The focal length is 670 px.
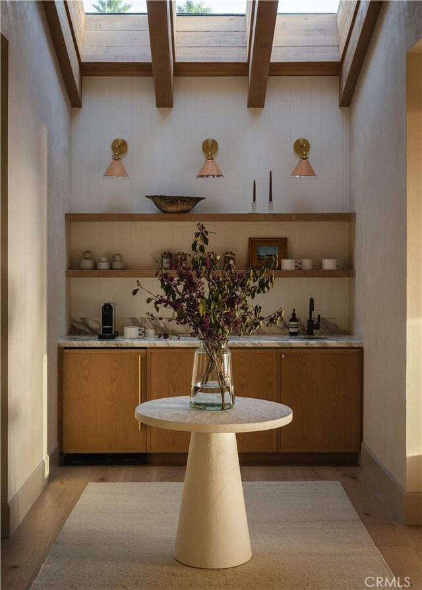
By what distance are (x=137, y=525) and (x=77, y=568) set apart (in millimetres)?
581

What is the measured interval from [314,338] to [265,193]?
128cm

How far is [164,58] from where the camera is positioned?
495cm

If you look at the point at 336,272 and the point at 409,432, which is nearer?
the point at 409,432

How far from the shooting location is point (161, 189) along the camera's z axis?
5.52 m

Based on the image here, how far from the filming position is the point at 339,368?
4.90 m

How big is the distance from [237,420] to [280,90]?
3.55 metres

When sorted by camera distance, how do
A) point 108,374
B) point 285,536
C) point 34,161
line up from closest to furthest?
point 285,536 < point 34,161 < point 108,374

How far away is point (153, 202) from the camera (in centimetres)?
547

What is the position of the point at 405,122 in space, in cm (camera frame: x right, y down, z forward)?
(109, -97, 377)

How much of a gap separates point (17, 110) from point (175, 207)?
5.74 feet

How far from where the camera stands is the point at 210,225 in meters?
5.48

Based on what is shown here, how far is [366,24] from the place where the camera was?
451 cm

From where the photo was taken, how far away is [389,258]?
4.11 m

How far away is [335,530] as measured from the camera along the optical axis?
11.7 feet

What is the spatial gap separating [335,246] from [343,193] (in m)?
0.44

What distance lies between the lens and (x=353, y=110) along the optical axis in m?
5.32

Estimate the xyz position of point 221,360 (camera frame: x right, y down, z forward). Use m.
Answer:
(0.04, 0.29, 2.92)

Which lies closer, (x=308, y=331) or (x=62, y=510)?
(x=62, y=510)

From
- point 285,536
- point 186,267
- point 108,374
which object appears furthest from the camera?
point 108,374

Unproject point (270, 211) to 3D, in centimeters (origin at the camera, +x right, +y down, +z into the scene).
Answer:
(48, -67, 541)

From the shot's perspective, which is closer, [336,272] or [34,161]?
[34,161]

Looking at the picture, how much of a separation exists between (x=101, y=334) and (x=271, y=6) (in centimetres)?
264
